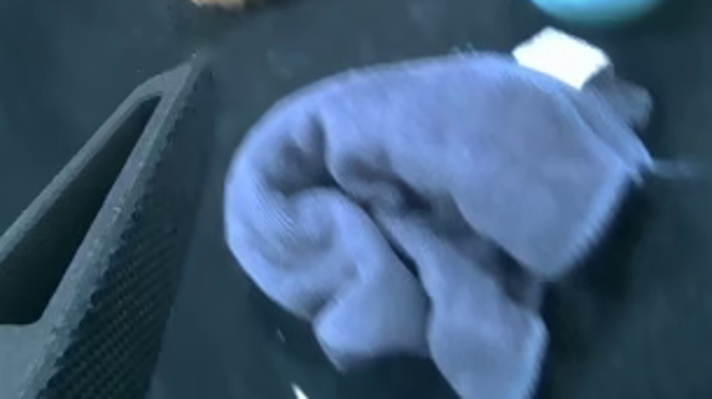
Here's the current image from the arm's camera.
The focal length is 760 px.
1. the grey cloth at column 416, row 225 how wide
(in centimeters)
11.9
